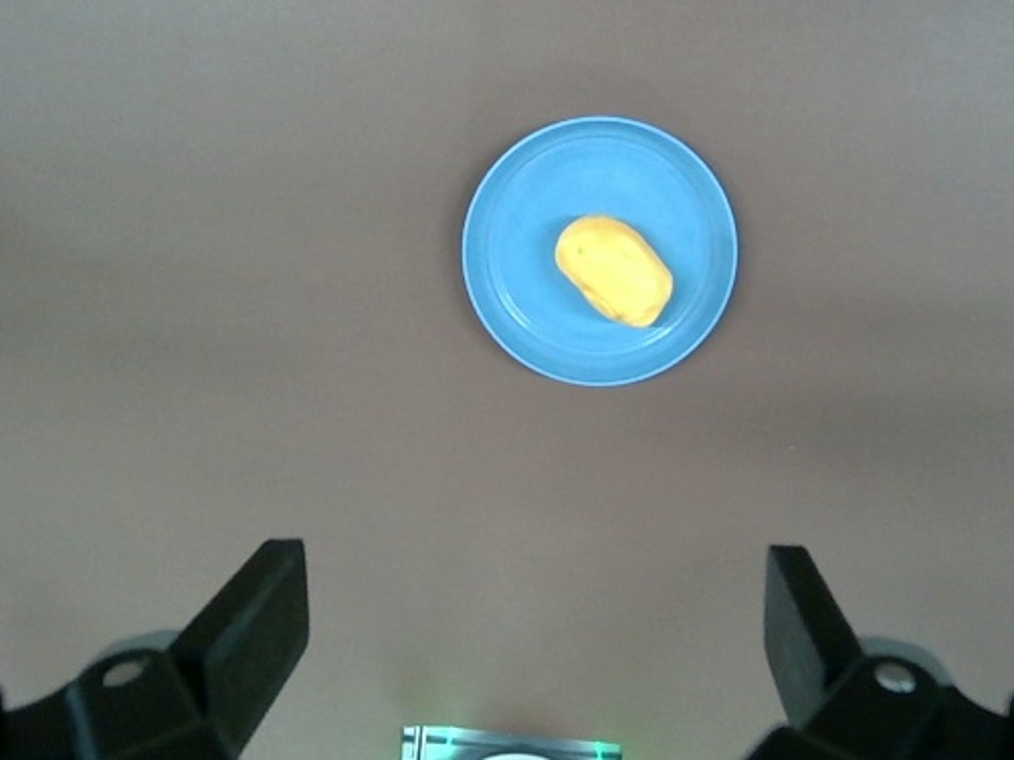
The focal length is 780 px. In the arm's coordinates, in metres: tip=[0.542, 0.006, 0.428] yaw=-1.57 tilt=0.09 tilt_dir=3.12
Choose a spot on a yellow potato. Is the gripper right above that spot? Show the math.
Yellow potato: at (604, 255)
Spot straight below the gripper: (574, 248)
Gap right in the image ≈ 0.021 m
Gap up in the image ≈ -0.004 m
Image right, in the arm's axes = (cos(yaw), sin(yaw)) = (cos(-1.57), sin(-1.57)) = (0.001, -1.000)
Image up, in the arm's axes = (-sin(yaw), cos(yaw)) = (1.000, 0.001)
Move = gap right * image right + gap up * image up = 0.021 * (0.001, -1.000) + (-0.004) * (1.000, 0.001) = (-0.004, -0.021) m
Goal = tip + move = (0.542, 0.006) + (-0.004, -0.021) = (0.538, -0.015) m
Distance to move = sqrt((-0.004)^2 + (-0.021)^2) = 0.021 m
Lined up (within 0.02 m)? 0.021 >= 0.02, so no
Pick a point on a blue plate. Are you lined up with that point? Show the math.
Blue plate: at (592, 164)
Spot straight below the gripper: (574, 248)
Gap right in the image ≈ 0.014 m
Gap up in the image ≈ 0.055 m
Image right, in the arm's axes = (cos(yaw), sin(yaw)) = (cos(-1.57), sin(-1.57)) = (0.001, -1.000)
Image up, in the arm's axes = (-sin(yaw), cos(yaw)) = (1.000, 0.001)
Move = gap right * image right + gap up * image up = 0.014 * (0.001, -1.000) + 0.055 * (1.000, 0.001) = (0.055, -0.014) m
Goal = tip + move = (0.542, 0.006) + (0.055, -0.014) = (0.597, -0.008) m
Distance to move = sqrt(0.055^2 + (-0.014)^2) = 0.057 m
Lined up (within 0.02 m)? 0.057 >= 0.02, so no
